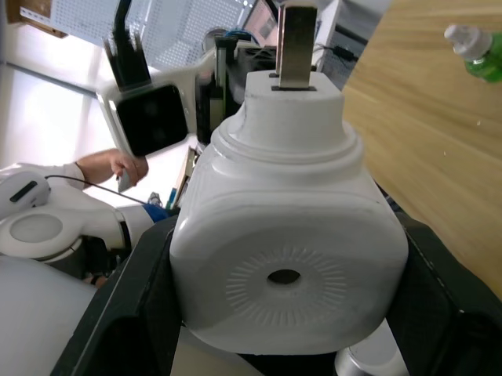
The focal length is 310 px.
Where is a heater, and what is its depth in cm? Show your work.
Location: (285, 243)
Edge pixels: (173, 231), (362, 157)
Size in the image = √((362 - 173)² + (231 - 157)²) = 203 px
Physical size ≈ 4.7 cm
Depth = focal length × physical size / size in the image = 310 × 4.7 / 203 = 7.2 cm
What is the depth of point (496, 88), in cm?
34.0
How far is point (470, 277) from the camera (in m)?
0.061
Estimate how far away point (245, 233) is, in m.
0.065
